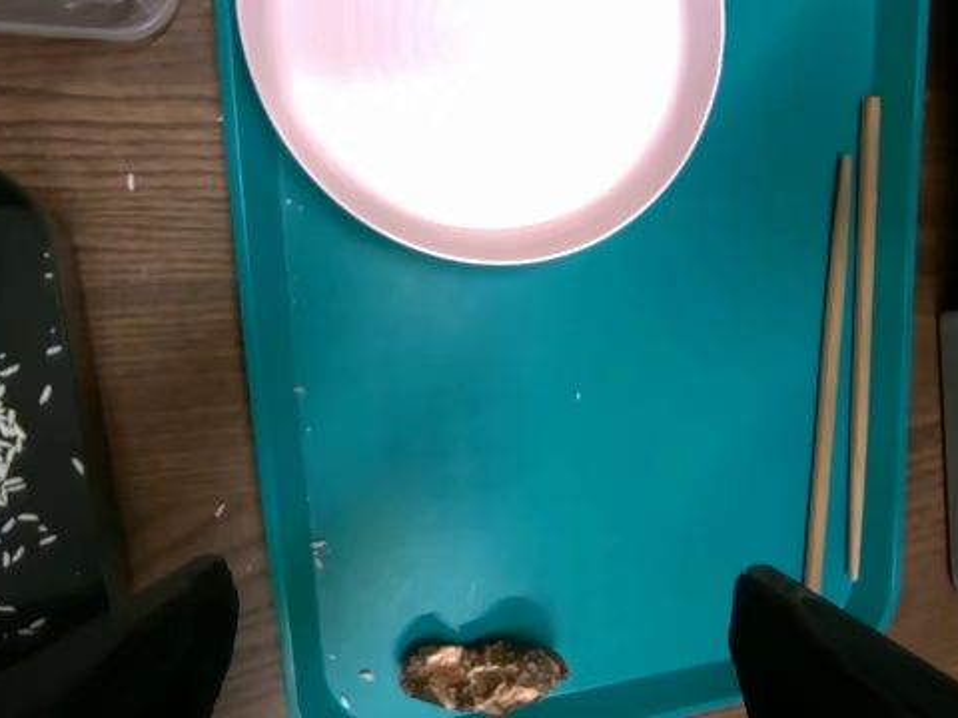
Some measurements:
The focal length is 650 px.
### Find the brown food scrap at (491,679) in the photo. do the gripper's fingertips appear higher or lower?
Higher

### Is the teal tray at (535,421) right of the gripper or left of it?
right

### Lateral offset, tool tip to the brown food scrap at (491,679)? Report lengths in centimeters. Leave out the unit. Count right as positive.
0.3

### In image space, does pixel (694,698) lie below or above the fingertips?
Below

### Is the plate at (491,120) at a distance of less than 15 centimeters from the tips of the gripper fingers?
No

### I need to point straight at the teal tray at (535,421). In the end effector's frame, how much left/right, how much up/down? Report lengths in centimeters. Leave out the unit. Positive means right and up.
[2.2, -7.8]

